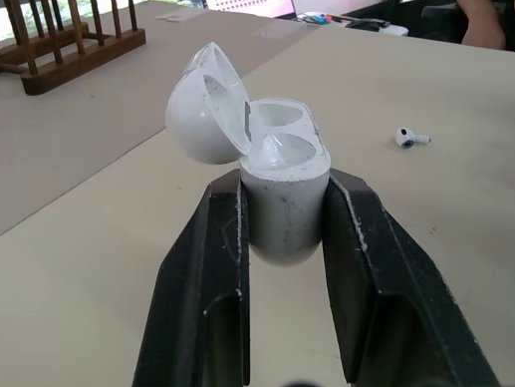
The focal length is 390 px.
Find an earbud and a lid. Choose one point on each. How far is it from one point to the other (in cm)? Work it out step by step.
Earbud: at (406, 138), depth ≈ 30.5 cm
Lid: at (207, 108), depth ≈ 8.3 cm
Offset in the image plane ≈ 13.1 cm
Depth offset = 30.5 − 8.3 = 22.2 cm
Total distance = √(offset in the image plane² + depth offset²) = √(13.1² + 22.2²) = 25.8 cm
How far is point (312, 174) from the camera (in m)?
0.082
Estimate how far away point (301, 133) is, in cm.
9.5
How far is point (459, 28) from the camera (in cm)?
91.2
